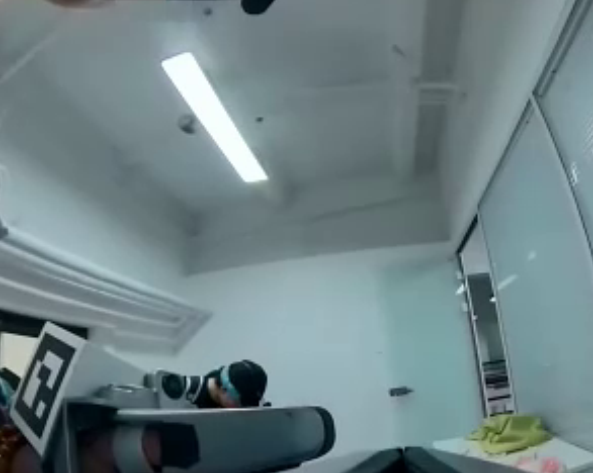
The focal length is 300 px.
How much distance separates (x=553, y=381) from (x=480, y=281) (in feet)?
5.678

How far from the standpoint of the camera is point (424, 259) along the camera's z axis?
2.920m

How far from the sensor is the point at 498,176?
5.376 ft

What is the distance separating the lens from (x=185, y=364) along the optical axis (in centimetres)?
335.8

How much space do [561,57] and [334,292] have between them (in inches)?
104.81

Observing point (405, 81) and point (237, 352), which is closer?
point (405, 81)

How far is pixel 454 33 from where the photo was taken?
6.450ft

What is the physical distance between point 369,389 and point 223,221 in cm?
256.7

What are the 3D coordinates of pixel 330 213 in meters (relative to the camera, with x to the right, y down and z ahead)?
(0.371, -0.262, 3.496)

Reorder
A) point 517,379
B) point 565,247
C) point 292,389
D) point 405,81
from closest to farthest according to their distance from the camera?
point 565,247 → point 517,379 → point 405,81 → point 292,389

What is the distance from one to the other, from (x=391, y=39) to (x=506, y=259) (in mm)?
1746

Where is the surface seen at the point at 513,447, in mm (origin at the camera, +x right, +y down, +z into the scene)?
(907, 933, 907)

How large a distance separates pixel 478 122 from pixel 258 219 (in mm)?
2590

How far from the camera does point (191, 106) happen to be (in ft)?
6.205

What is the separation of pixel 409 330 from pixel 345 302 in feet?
2.338

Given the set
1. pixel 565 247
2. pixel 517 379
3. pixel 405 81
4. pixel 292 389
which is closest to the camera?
pixel 565 247

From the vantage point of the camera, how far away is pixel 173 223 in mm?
3798

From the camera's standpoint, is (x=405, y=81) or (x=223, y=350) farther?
(x=223, y=350)

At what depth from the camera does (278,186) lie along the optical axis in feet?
11.620

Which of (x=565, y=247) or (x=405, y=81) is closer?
(x=565, y=247)

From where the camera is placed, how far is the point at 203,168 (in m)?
3.419

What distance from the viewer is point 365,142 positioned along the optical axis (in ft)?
9.951

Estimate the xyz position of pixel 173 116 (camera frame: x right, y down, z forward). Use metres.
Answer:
(-1.090, -1.039, 2.779)
